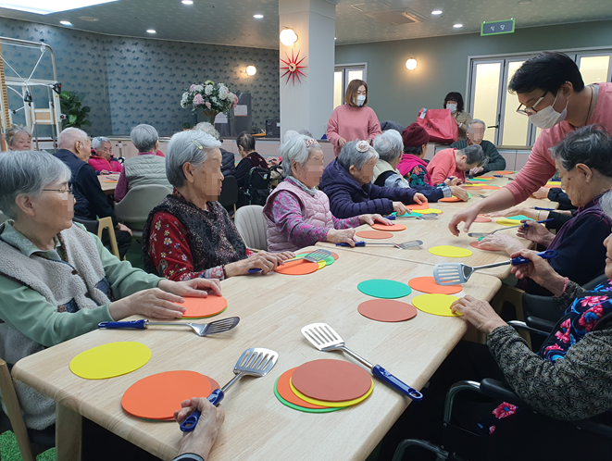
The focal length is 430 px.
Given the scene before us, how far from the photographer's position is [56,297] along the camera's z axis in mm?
1275

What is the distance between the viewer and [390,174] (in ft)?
10.6

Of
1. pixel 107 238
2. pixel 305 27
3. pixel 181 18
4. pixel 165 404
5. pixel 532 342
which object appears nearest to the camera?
pixel 165 404

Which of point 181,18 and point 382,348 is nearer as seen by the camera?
point 382,348

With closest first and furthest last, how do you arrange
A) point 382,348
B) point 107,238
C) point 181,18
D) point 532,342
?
1. point 382,348
2. point 532,342
3. point 107,238
4. point 181,18

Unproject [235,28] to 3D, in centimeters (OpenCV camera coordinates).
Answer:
(-139, -399, 840)

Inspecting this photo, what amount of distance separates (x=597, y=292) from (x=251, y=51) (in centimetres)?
1081

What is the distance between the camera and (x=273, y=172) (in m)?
5.04

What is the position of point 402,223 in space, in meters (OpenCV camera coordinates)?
(0.56, -0.04, 2.47)

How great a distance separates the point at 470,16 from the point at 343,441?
8.14 m

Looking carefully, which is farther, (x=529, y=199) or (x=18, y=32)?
(x=18, y=32)

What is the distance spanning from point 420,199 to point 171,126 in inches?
347

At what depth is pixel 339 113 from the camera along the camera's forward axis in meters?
4.88

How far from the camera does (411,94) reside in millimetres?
9594

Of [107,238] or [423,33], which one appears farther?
[423,33]

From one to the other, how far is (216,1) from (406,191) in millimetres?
5257

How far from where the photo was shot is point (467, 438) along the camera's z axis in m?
1.17

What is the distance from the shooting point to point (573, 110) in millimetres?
1894

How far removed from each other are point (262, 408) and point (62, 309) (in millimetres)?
803

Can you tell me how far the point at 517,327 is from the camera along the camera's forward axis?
1534 mm

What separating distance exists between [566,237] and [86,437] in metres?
1.86

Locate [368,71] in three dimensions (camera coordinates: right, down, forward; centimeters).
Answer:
(145, -370, 995)

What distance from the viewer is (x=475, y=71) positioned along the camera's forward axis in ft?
29.3
